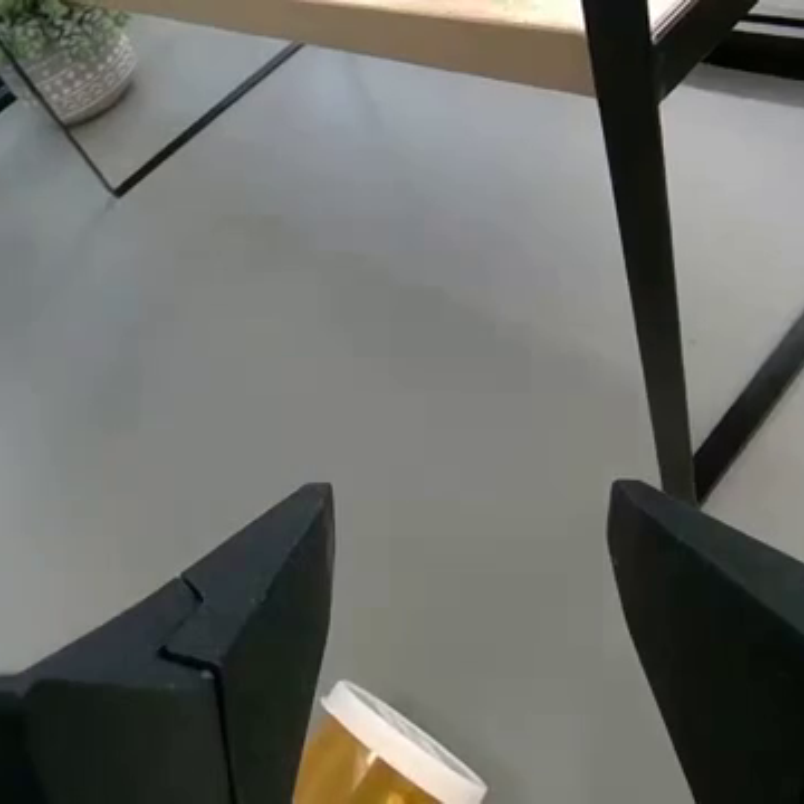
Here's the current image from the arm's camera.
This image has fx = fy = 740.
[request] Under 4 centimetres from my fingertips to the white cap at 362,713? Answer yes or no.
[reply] no
